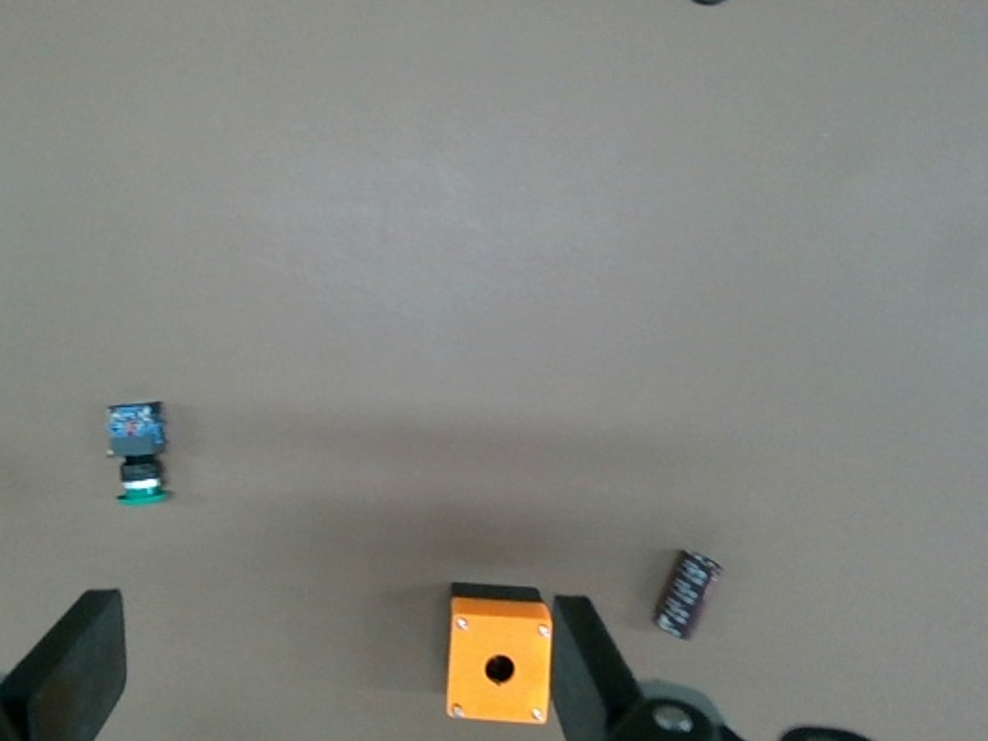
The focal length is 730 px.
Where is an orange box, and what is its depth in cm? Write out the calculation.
Pixel: (498, 660)
Edge pixels: (497, 719), (503, 588)
Span in pixels = √((503 - 497)² + (719 - 588)²) = 131 px
True span ≈ 9.4 cm
Depth = focal length × true span / span in pixels = 730 × 9.4 / 131 = 52.4 cm
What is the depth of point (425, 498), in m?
0.58
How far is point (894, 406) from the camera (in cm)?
56.0
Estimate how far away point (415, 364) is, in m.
0.58
